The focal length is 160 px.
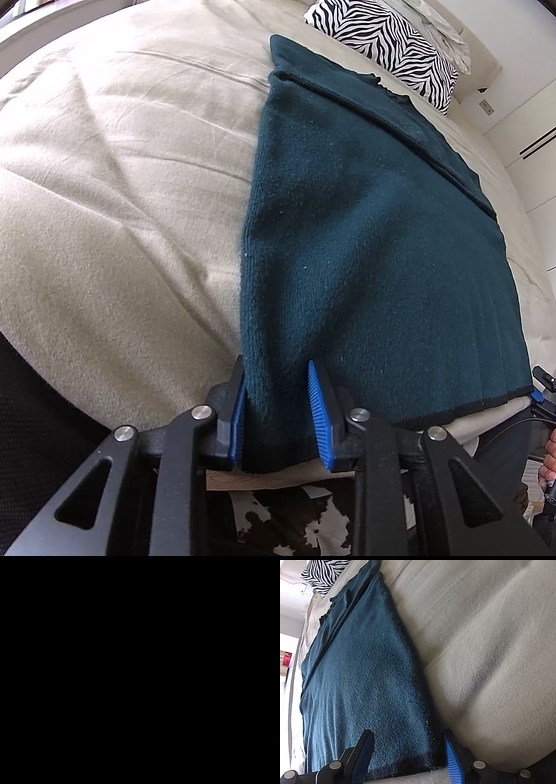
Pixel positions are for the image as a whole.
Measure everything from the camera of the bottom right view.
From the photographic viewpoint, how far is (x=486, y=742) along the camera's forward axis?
0.323ft

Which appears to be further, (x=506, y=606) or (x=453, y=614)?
(x=453, y=614)

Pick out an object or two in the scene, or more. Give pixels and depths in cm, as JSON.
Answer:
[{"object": "garment", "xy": [364, 680], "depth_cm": 21.7}]

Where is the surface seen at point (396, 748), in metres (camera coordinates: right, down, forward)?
(-0.021, 0.074, 0.144)

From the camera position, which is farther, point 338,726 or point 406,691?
point 338,726

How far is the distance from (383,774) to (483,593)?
205mm

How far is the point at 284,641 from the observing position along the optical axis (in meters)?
1.679

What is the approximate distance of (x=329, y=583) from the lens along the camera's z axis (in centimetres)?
74.9

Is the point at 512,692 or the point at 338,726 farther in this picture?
the point at 338,726

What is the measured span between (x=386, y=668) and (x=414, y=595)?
10.2 centimetres

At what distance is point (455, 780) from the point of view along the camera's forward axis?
0.072 metres

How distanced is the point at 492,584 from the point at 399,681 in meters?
0.135

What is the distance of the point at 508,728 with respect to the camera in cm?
9.1

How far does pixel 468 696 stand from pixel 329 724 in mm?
266

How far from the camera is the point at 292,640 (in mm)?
1743

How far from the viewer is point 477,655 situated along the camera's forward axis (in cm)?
12.1

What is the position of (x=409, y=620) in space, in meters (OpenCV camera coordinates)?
(-0.010, -0.063, 0.189)

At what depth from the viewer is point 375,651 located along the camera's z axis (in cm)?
21.9
